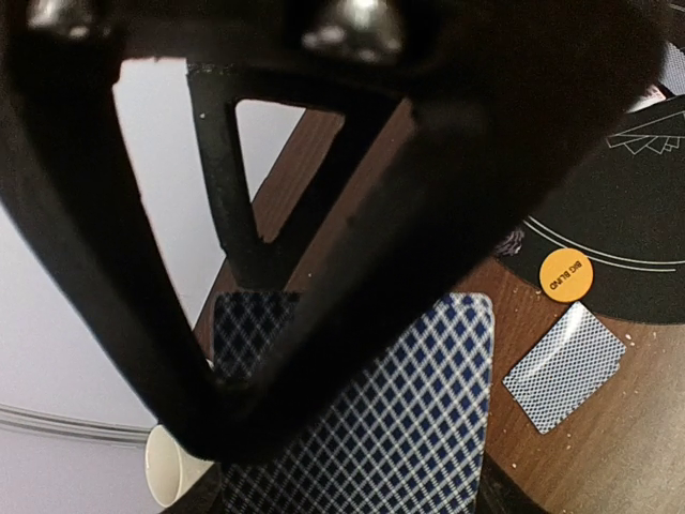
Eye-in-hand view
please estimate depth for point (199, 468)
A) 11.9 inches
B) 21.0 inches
A
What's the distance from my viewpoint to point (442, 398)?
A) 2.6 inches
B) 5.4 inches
A
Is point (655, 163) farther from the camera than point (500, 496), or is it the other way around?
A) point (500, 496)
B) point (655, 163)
B
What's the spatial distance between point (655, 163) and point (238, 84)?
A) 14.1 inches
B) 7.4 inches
A
